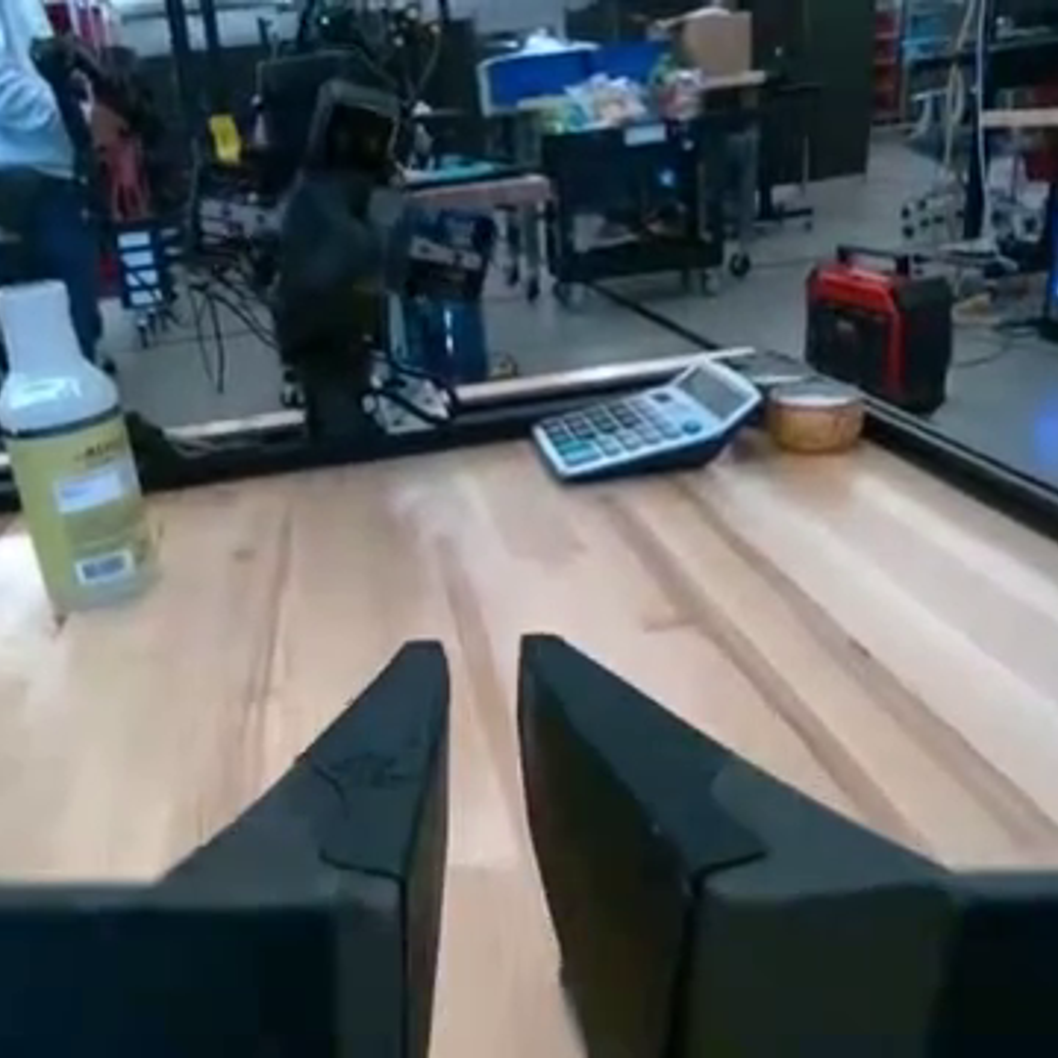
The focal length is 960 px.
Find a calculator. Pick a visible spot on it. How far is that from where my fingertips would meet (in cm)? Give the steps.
Where the fingertips would meet: at (487, 692), depth: about 10.9 cm
Calculator: at (650, 430), depth: about 65.9 cm
Ahead = object depth - fingertip depth = 65.9 - 10.9 = 55.0 cm
Right of the fingertips: about 16.6 cm
Down from the fingertips: about -8.7 cm
Total distance = sqrt(ahead^2 + right^2 + down^2) = sqrt(55.0^2 + 16.6^2 + (-8.7)^2) = 58.1 cm
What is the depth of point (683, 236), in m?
4.202
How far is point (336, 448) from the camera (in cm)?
74.0
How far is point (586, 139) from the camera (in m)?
3.848
